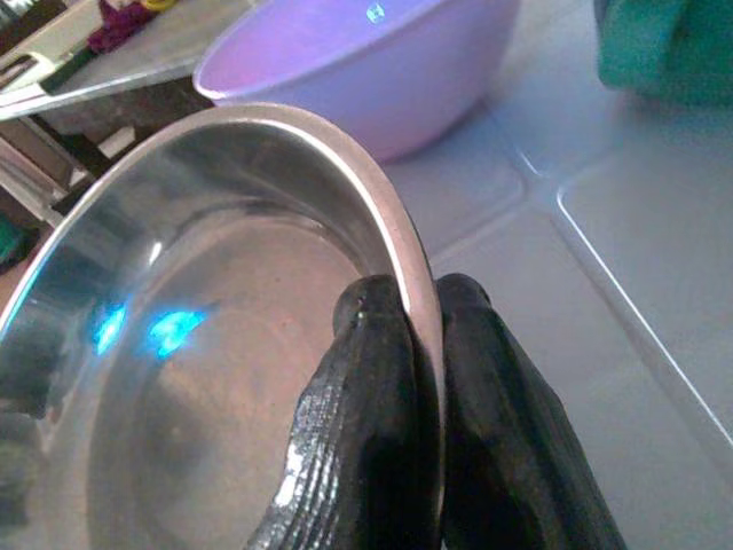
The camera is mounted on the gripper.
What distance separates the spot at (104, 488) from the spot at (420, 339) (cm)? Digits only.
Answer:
13.0
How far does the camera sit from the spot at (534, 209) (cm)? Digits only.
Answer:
15.6
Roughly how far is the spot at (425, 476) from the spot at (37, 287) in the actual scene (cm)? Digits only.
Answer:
14.8
